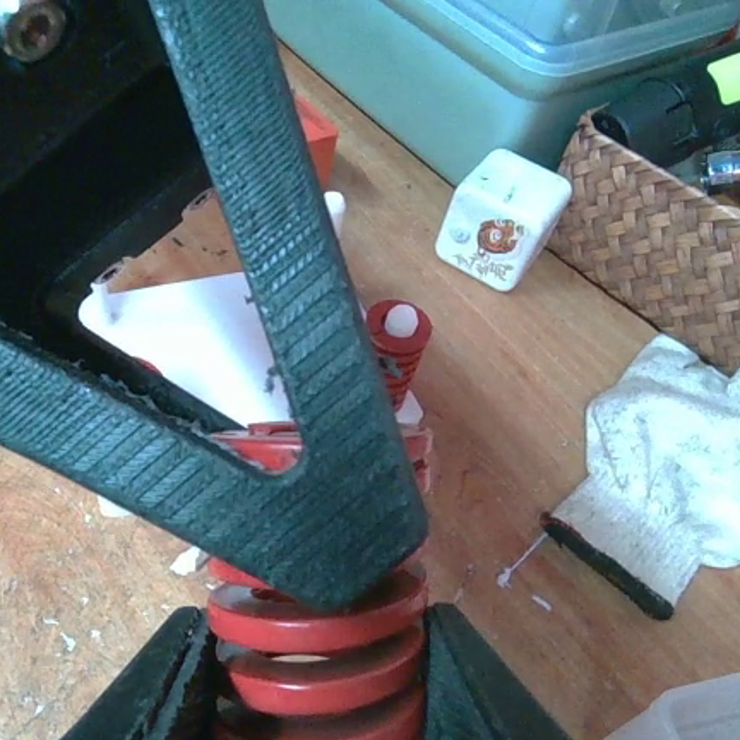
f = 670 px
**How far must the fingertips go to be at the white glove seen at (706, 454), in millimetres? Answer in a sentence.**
The gap is 315 millimetres.

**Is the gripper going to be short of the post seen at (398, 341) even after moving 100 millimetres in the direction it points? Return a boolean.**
True

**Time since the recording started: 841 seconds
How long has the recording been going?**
The recording has been going for 841 seconds.

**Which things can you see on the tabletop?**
A woven basket, a glove, a white cube, a plastic container and red coiled parts.

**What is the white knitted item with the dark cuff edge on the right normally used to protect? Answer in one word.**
Hands

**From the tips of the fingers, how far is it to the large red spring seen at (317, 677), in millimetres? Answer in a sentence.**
I'd put it at 19 millimetres.

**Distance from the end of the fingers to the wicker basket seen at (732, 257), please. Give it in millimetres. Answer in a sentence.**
That's about 363 millimetres.

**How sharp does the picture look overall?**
It's a bit soft and grainy, though the main objects are still easy to make out.

